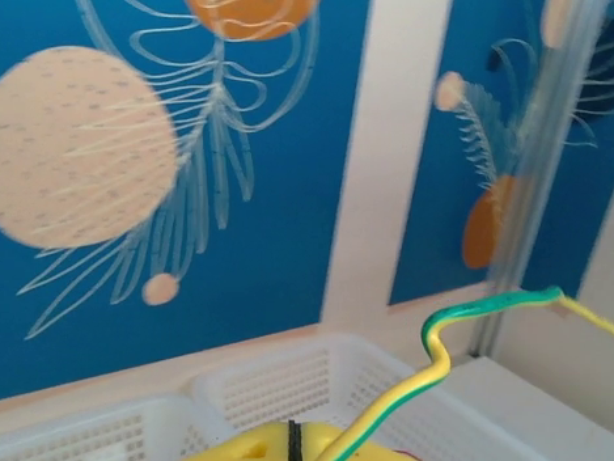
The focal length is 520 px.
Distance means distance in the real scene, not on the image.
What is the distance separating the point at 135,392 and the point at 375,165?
1.267 feet

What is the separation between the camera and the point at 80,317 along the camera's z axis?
0.477 metres

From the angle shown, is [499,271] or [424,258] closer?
[424,258]

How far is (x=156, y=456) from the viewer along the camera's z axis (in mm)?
524

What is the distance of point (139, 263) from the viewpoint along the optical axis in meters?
0.498

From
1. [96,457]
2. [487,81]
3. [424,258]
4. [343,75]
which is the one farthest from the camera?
[424,258]

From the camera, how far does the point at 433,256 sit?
2.587 feet

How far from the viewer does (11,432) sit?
0.448 meters

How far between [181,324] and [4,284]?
0.182 m

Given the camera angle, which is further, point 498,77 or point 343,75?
point 498,77

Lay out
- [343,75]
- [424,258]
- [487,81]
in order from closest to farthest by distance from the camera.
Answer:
[343,75], [487,81], [424,258]

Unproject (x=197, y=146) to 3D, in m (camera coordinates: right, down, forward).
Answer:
(-0.106, -0.081, 0.495)

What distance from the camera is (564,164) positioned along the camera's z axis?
2.722 ft

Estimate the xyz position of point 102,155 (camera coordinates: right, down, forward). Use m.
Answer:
(-0.177, -0.065, 0.444)

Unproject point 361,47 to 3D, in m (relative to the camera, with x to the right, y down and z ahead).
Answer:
(0.060, -0.200, 0.578)

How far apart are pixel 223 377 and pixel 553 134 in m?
0.625

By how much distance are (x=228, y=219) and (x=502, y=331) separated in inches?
24.05

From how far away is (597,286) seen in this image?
2.625 ft

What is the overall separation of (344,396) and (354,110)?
37.6 centimetres

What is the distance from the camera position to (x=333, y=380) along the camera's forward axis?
0.697 meters

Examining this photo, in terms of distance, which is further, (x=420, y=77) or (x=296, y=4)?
(x=420, y=77)

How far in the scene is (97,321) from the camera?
0.489m

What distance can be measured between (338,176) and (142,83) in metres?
0.256
